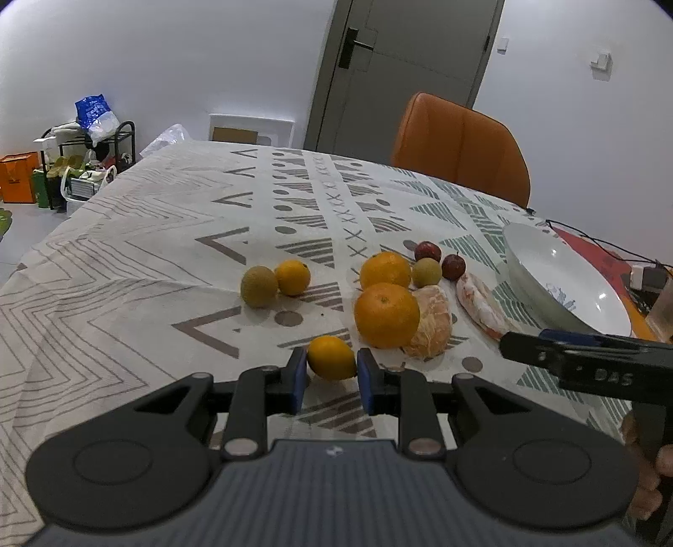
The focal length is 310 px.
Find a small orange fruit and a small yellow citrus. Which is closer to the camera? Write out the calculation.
Small orange fruit: at (386, 310), depth ≈ 18.4 cm
Small yellow citrus: at (330, 356), depth ≈ 14.7 cm
Depths: 14.7 < 18.4
Closer to the camera: small yellow citrus
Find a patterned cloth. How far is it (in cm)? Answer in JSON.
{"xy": [127, 301], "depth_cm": 17.5}
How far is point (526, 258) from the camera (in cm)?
34.5
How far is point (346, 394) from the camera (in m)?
0.167
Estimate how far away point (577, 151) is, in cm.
83.4
